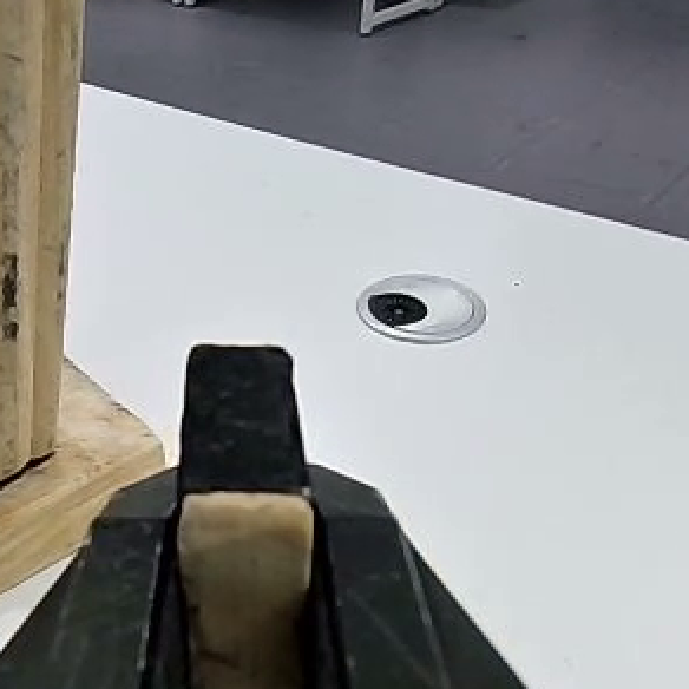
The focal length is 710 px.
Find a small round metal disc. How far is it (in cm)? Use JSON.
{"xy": [416, 305], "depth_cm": 29.1}
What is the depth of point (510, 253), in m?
0.312
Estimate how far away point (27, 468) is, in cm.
20.7
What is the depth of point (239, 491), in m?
0.071
